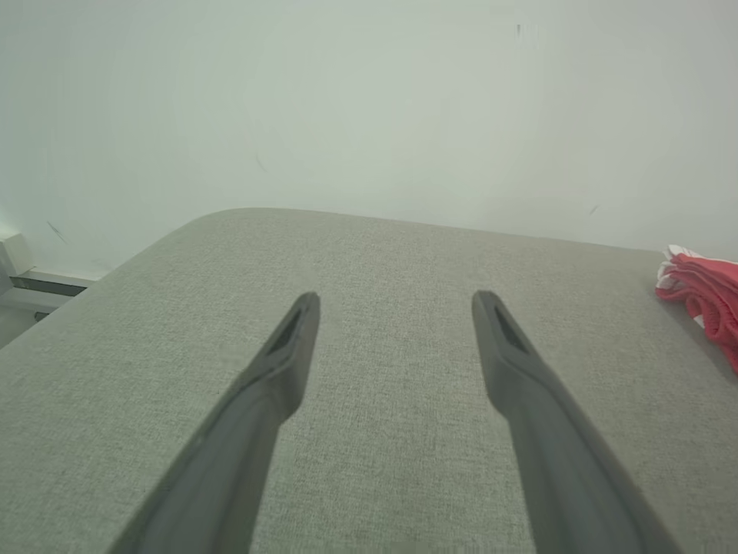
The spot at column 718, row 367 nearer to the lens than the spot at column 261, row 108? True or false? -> True.
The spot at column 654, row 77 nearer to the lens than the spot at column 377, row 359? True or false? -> False.
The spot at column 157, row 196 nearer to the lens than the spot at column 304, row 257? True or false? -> False.
